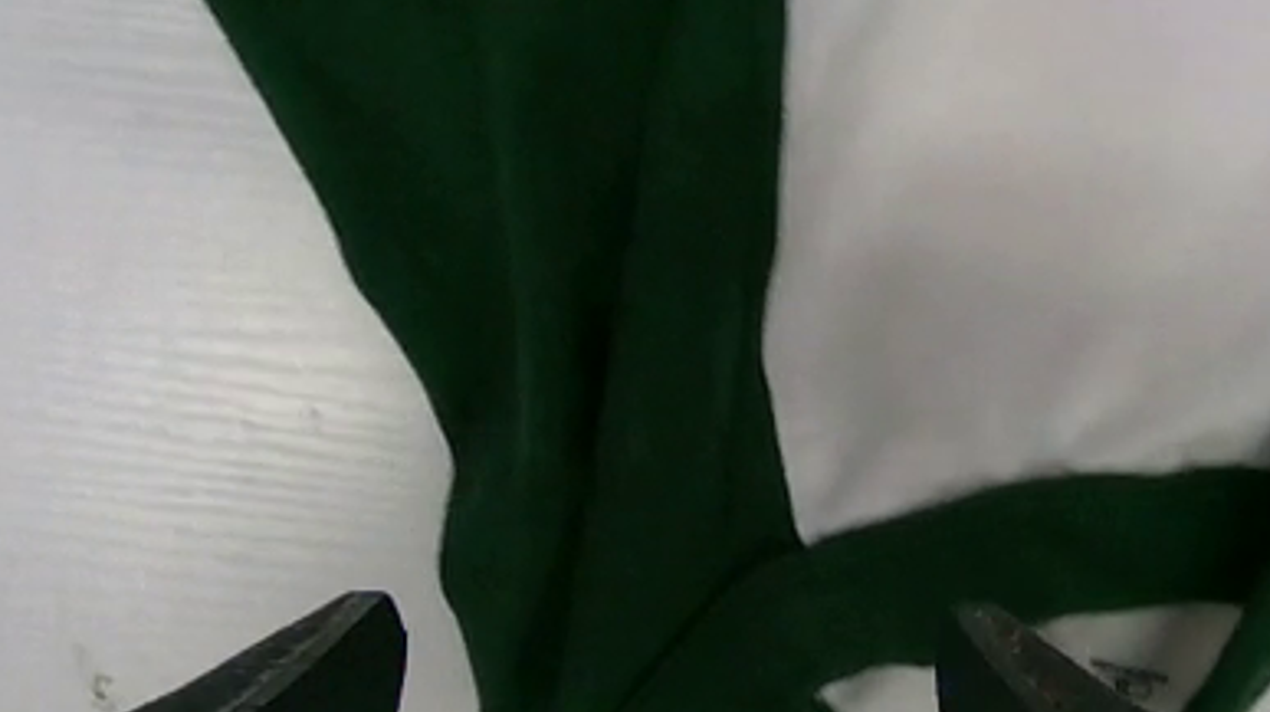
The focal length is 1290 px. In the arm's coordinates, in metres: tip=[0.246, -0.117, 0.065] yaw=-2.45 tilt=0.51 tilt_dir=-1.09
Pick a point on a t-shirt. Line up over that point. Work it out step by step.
T-shirt: at (1120, 155)
Spot straight below the gripper: (638, 484)
Error right in the picture: about 0.070 m
Error up in the picture: about 0.046 m
Picture right, in the arm's axes = (cos(yaw), sin(yaw)) = (cos(-2.45), sin(-2.45)) = (-0.770, -0.638)
Picture up, in the arm's axes = (-sin(yaw), cos(yaw)) = (0.638, -0.770)
Move = error right * picture right + error up * picture up = 0.070 * (-0.770, -0.638) + 0.046 * (0.638, -0.770) = (-0.025, -0.080) m
New position = tip + move = (0.246, -0.117) + (-0.025, -0.080) = (0.221, -0.197) m
Distance to move = sqrt((-0.025)^2 + (-0.080)^2) = 0.084 m
Lined up already (within 0.02 m)? 0.084 >= 0.02, so no
